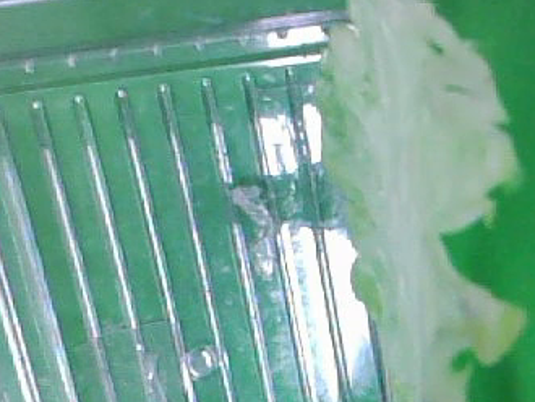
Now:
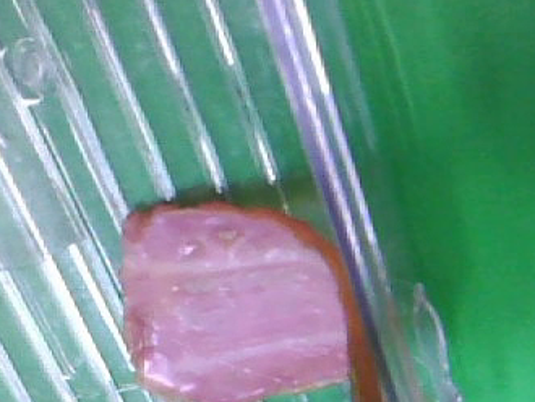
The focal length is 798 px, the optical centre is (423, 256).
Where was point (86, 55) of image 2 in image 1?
[243, 356]
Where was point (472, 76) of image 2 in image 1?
[494, 387]
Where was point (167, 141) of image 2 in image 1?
out of view
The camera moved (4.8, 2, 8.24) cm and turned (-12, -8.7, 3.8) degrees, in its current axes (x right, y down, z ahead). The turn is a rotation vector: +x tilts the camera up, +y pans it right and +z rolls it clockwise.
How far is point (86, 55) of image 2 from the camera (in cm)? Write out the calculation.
Match in image 1: (243, 356)
Lens distortion: small
With the camera's turn undone = (243, 356) rotated by (12, 8.7, -3.8) degrees = (369, 195)
Disparity in x = 369 - 86 = 283 px
Pixels from centre = 369 - 423 = -54 px
Depth = (focal length * move right - pixels from centre * move ahead) / disparity = (798 * 4.8 - (-54) * 8.24) / 283 = (3830.4 - (-444.96)) / 283 = 4275.36 / 283 = 15.1 cm
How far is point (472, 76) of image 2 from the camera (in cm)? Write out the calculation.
Match in image 1: (494, 387)
Lens distortion: small
With the camera's turn undone = (494, 387) rotated by (12, 8.7, -3.8) degrees = (621, 211)
Disparity in x = 621 - 472 = 149 px
Pixels from centre = 621 - 423 = 198 px
Depth = (focal length * move right - pixels from centre * move ahead) / disparity = (798 * 4.8 - 198 * 8.24) / 149 = (3830.4 - 1631.52) / 149 = 2198.88 / 149 = 14.8 cm
